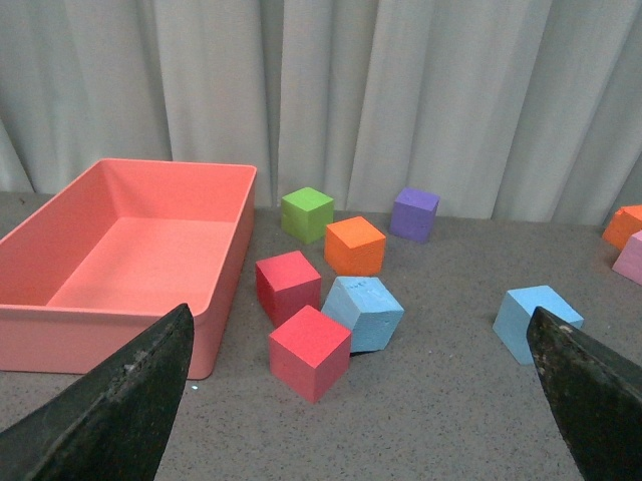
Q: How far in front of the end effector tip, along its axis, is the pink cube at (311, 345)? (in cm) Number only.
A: 20.6
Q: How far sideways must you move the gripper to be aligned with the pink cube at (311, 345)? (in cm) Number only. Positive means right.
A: -1.7
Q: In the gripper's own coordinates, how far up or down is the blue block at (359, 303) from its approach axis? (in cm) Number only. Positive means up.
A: -19.0
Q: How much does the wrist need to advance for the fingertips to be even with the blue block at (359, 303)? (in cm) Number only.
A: 25.4
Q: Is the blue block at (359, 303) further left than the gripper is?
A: no
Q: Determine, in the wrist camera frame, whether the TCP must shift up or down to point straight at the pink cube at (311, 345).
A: down
